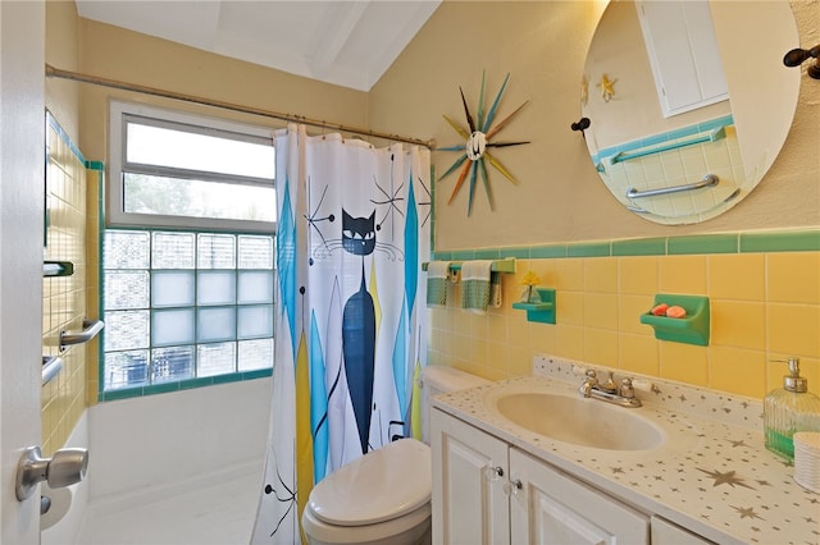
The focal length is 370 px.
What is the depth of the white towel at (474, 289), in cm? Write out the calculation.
Endpoints: (477, 260), (474, 312)
Real size ≈ 21.8 cm
Size in the image = √((477 - 474)² + (312 - 260)²) = 52 px
Depth = focal length × real size / size in the image = 370 × 21.8 / 52 = 155.1 cm
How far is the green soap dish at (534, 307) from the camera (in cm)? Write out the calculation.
Endpoints: (512, 305), (556, 305)
Real size ≈ 16.0 cm
Size in the image = 556 - 512 = 44 px
Depth = focal length × real size / size in the image = 370 × 16.0 / 44 = 134.5 cm
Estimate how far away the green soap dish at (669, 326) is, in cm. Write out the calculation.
Endpoints: (639, 320), (710, 320)
Real size ≈ 18.5 cm
Size in the image = 710 - 639 = 71 px
Depth = focal length × real size / size in the image = 370 × 18.5 / 71 = 96.4 cm
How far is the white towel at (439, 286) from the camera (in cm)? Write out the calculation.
Endpoints: (438, 260), (436, 306)
Real size ≈ 21.9 cm
Size in the image = √((438 - 436)² + (306 - 260)²) = 46 px
Depth = focal length × real size / size in the image = 370 × 21.9 / 46 = 176.2 cm
